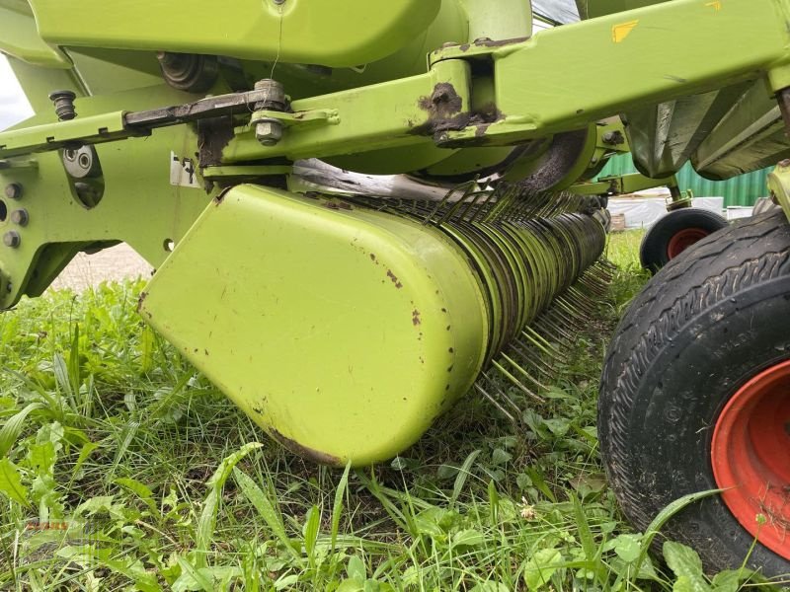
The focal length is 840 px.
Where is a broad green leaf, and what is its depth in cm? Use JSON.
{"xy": [214, 501], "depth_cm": 88.4}
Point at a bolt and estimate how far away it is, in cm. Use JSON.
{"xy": [270, 104], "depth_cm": 89.9}
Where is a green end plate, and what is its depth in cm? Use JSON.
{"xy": [324, 319], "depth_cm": 87.4}
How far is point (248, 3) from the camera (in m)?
0.894
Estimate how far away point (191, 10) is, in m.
0.904
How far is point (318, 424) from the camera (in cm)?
88.2
